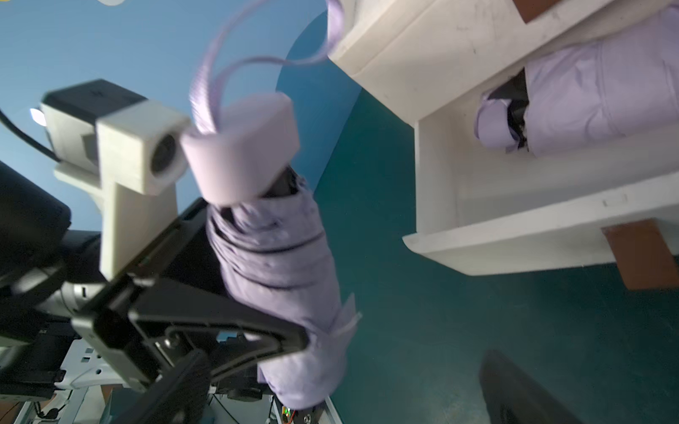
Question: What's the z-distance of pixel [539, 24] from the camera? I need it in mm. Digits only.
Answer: 194

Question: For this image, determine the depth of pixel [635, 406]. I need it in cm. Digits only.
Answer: 21

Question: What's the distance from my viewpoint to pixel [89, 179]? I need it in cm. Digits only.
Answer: 13

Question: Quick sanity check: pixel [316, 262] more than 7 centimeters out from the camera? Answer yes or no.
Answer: Yes.

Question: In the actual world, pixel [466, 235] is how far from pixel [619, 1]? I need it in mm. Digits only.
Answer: 171

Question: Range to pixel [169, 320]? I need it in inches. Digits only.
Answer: 5

